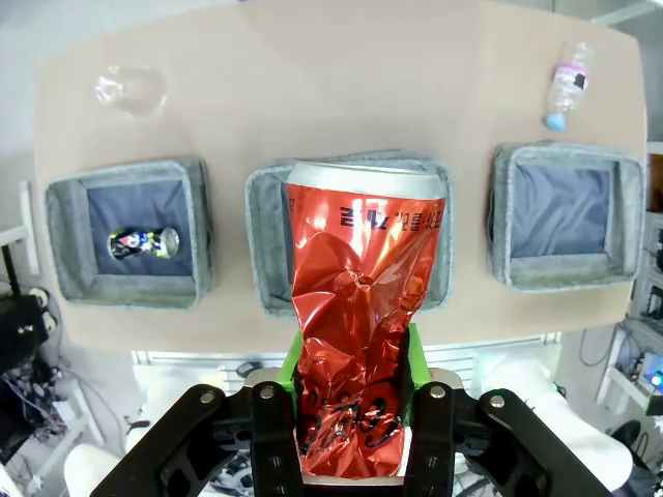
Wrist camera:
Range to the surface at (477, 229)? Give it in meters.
0.587m
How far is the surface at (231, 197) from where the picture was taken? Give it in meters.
0.575m
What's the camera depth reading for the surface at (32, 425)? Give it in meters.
1.786m
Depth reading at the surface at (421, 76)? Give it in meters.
0.524m
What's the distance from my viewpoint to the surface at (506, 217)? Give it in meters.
0.516m
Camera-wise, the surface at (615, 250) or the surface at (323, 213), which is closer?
the surface at (323, 213)
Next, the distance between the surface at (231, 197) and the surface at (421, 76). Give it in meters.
0.352m
